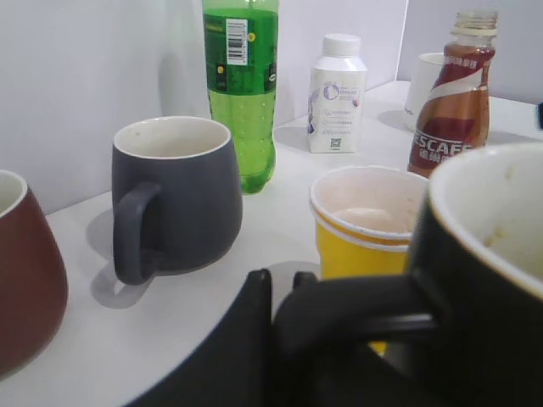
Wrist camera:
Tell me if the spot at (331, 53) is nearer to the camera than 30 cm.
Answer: no
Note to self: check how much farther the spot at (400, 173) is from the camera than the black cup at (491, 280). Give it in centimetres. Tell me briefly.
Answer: 18.2 cm, approximately.
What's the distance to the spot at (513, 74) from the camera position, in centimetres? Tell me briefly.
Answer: Roughly 68.2 cm from the viewpoint.
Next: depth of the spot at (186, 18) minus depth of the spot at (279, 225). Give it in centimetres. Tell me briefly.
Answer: 6.0 cm, approximately.
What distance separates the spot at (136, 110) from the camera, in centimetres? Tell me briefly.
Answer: 39.2 cm, roughly.
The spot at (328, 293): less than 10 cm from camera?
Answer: yes
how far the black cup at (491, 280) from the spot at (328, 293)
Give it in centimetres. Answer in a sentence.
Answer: It comes to 2.6 cm.
